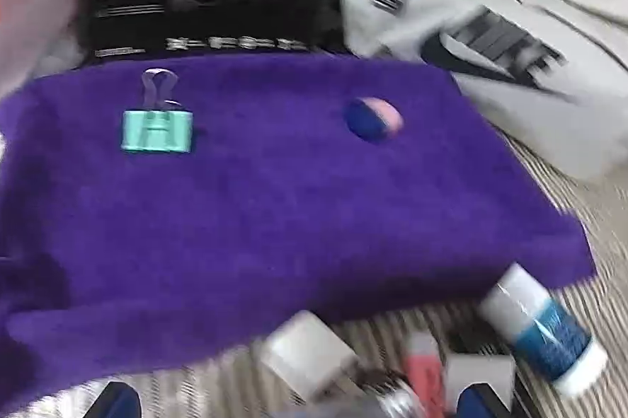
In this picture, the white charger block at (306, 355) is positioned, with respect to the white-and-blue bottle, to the left.
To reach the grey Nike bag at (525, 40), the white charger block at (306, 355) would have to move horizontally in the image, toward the right.
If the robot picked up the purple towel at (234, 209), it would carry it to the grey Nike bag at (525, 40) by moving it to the right in the frame.
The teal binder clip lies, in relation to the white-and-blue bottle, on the left side of it in the image.
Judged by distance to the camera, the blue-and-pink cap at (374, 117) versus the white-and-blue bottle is farther.
